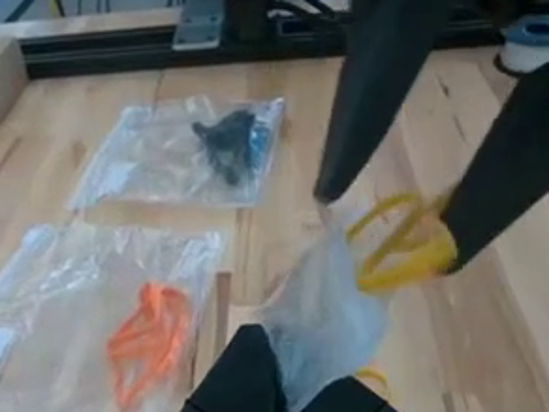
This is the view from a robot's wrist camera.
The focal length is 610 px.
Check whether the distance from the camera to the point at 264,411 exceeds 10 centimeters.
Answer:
Nope
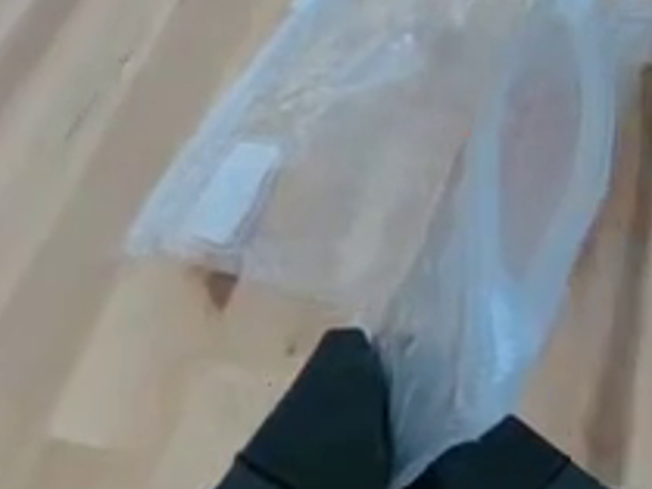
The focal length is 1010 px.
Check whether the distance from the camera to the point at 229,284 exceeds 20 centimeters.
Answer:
Yep
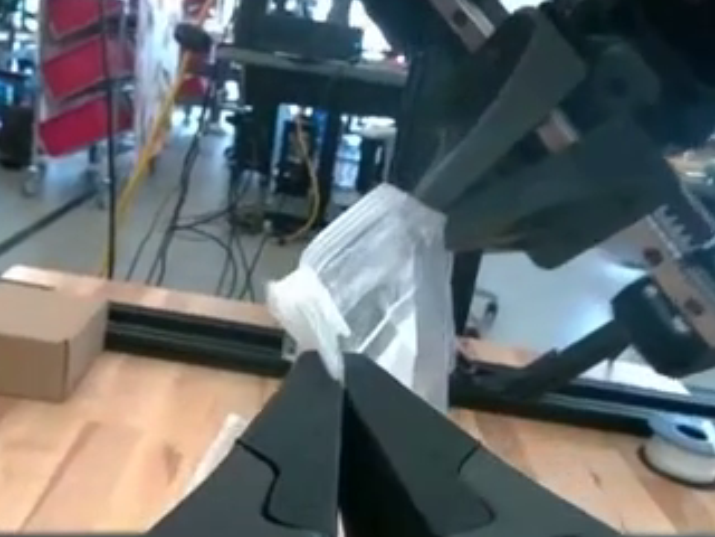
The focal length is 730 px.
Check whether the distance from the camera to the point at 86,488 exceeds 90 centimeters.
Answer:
Nope
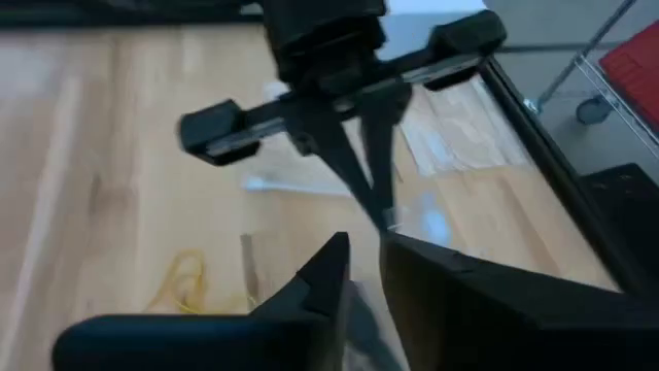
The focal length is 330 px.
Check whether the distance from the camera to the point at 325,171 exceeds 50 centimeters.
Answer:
Nope
